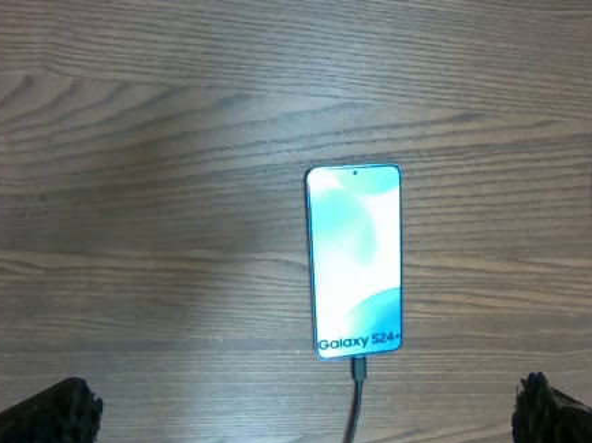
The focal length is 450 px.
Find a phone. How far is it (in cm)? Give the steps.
Location: (354, 260)
Endpoints: (353, 166), (355, 356)
Span in the image = √((355 − 353)² + (356 − 166)²) = 190 px
Real span ≈ 15.6 cm
Depth = focal length × real span ÷ span in the image = 450 × 15.6 ÷ 190 = 36.9 cm
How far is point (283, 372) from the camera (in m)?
0.375
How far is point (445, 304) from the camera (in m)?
0.389
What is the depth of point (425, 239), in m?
0.373
